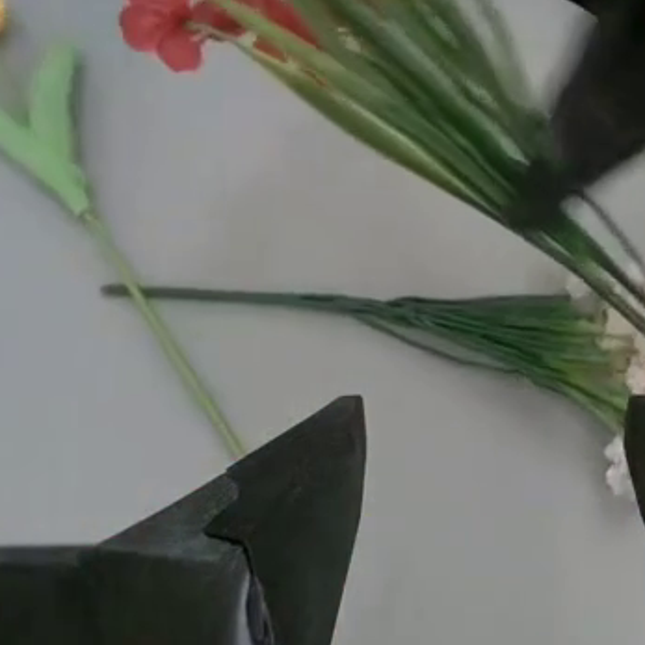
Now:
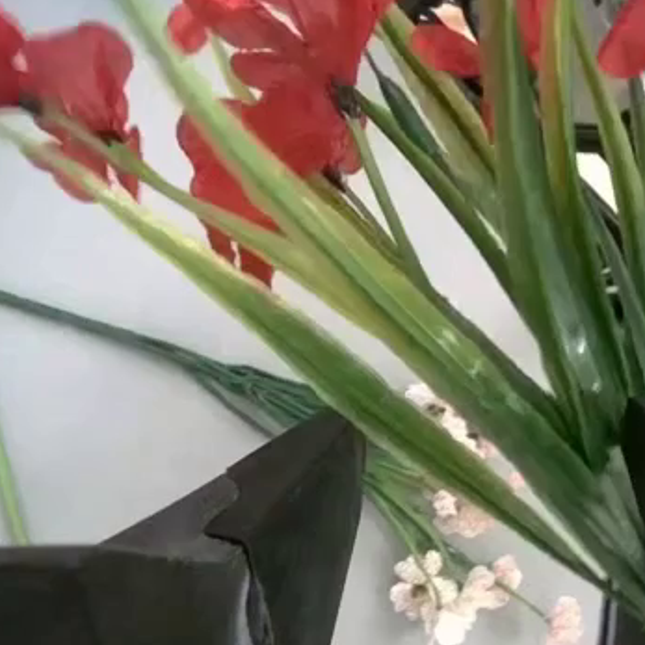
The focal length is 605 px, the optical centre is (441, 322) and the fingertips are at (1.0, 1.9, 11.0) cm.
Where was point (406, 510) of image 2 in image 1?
[600, 395]
